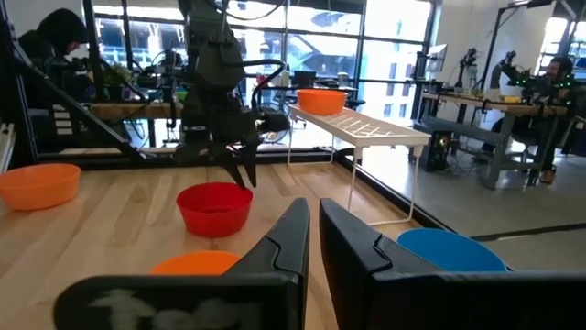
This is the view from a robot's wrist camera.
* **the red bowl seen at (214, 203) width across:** 9.8 cm.
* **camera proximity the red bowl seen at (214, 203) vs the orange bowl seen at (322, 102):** The red bowl.
